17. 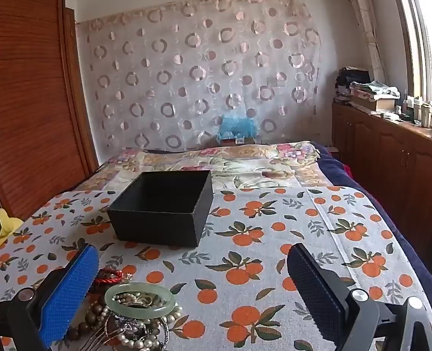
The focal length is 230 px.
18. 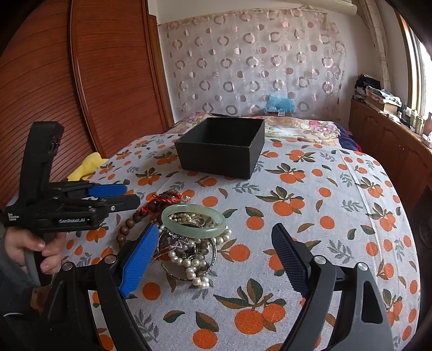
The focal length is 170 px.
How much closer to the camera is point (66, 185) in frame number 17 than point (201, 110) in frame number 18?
1.03 meters

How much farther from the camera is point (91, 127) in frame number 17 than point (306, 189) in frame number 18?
1.95 meters

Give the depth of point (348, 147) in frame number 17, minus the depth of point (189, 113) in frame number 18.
-0.41 meters

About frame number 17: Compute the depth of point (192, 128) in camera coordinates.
2.18 meters

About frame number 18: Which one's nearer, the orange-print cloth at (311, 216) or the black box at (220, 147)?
The orange-print cloth

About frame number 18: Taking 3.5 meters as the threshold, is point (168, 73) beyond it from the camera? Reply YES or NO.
NO

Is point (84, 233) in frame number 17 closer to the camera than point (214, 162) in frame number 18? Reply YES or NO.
NO

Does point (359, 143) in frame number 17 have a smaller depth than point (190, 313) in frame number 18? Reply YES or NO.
NO

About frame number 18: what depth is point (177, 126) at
1.34 meters

